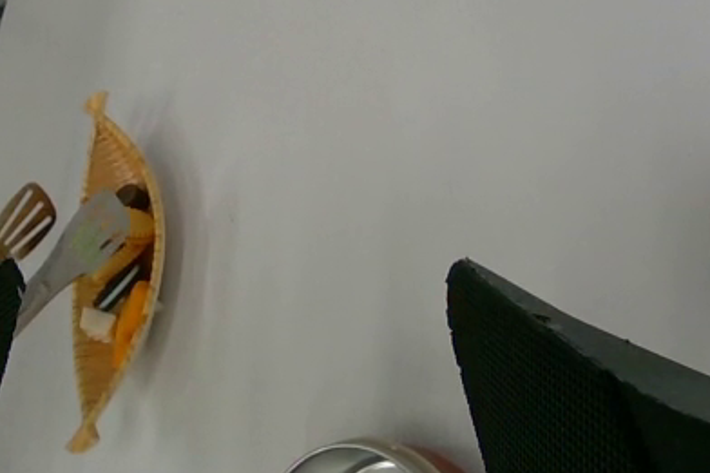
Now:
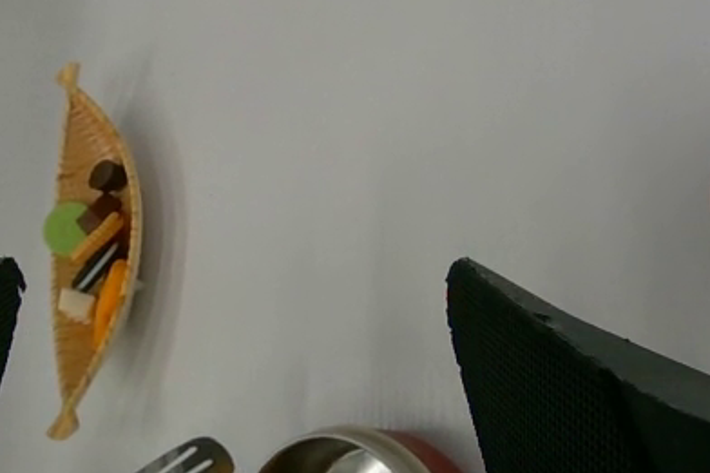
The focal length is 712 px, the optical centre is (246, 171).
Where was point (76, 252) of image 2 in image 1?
[98, 273]
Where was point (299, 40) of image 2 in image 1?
[322, 75]
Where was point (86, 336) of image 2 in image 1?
[105, 354]
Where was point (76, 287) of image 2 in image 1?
[98, 306]
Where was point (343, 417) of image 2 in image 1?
[362, 431]
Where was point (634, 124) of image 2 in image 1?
[642, 158]
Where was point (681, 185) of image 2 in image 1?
[686, 216]
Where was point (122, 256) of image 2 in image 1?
[144, 277]
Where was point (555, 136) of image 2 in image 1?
[566, 169]
